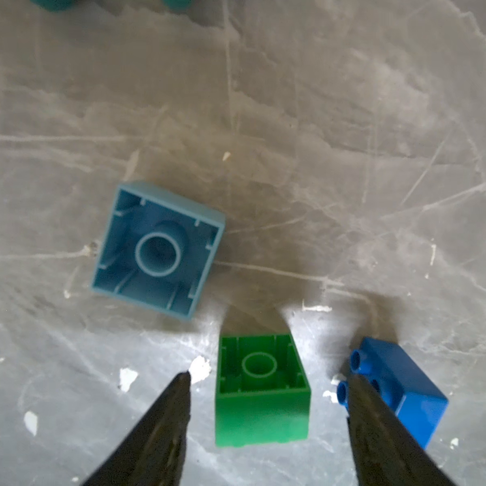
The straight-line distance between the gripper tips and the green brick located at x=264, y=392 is 4 mm.
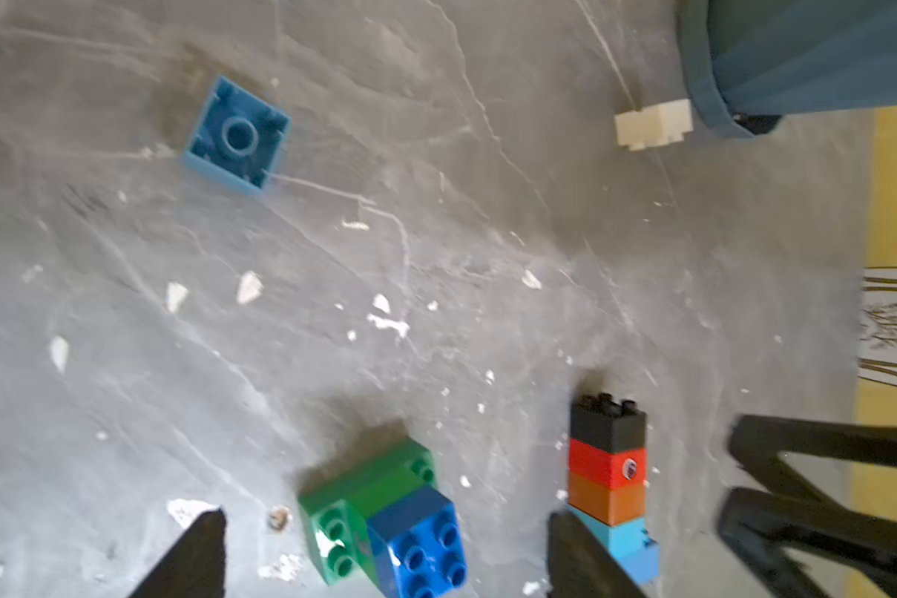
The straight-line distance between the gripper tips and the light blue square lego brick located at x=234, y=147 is 147 mm.
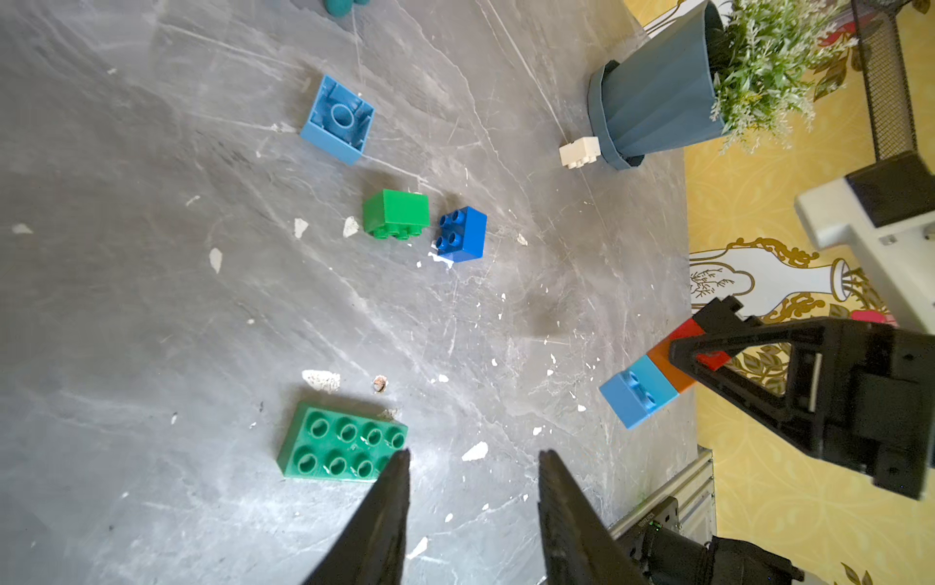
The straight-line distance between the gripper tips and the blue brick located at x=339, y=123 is 191 mm.
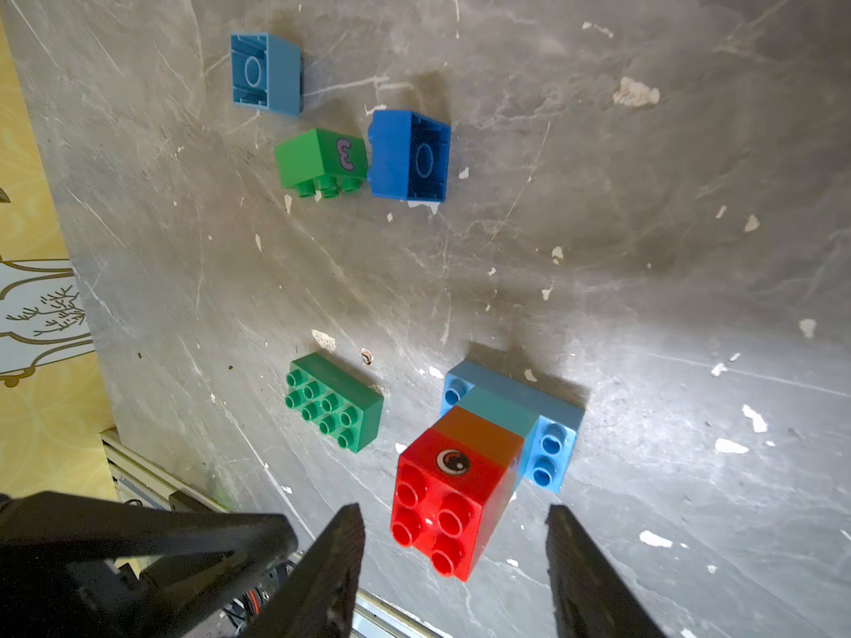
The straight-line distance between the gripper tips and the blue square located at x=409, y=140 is 131 mm.
